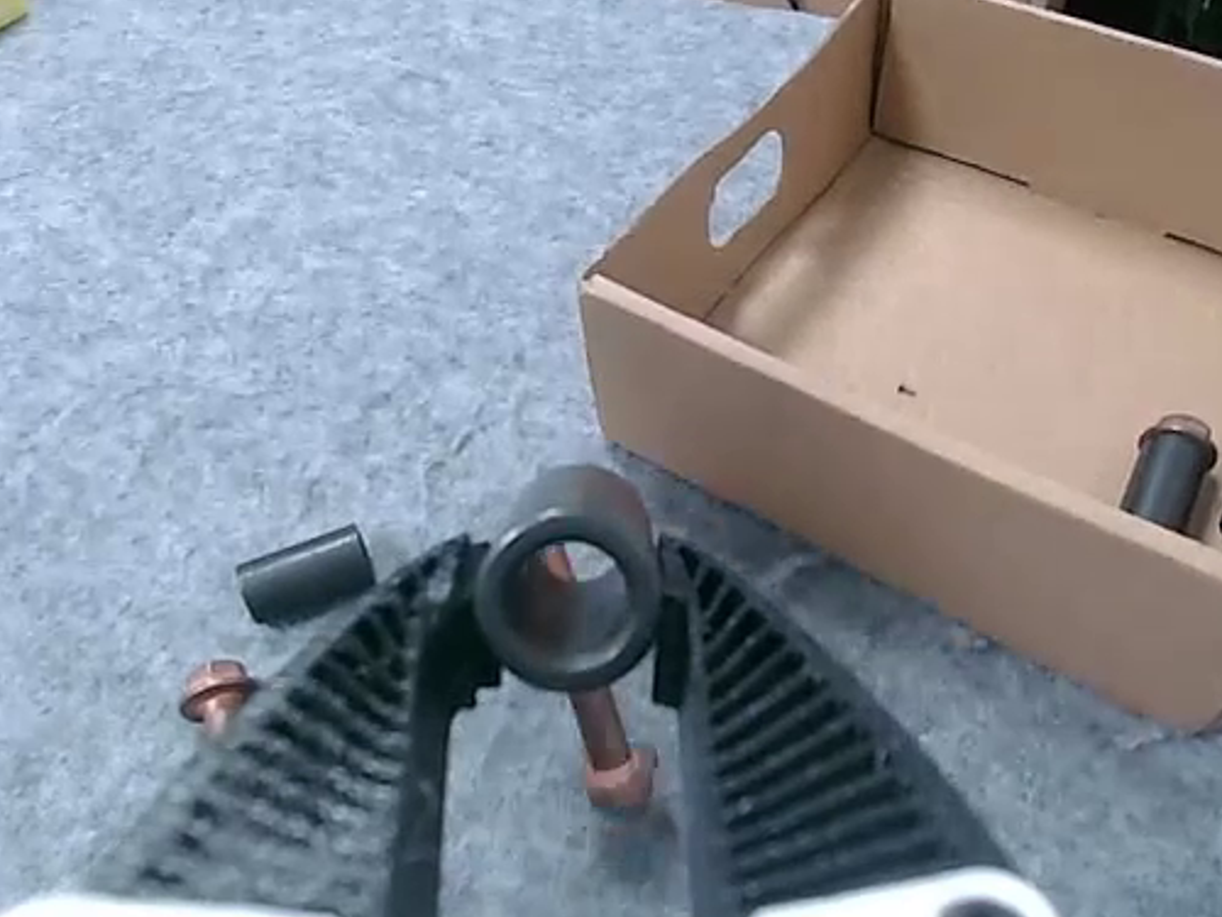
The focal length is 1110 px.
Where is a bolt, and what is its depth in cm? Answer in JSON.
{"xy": [221, 685], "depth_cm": 29.3}
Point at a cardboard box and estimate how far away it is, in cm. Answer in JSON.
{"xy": [1042, 233], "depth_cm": 39.3}
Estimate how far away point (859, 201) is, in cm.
41.2
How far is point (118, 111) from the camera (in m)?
0.503
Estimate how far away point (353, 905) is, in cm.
8.2
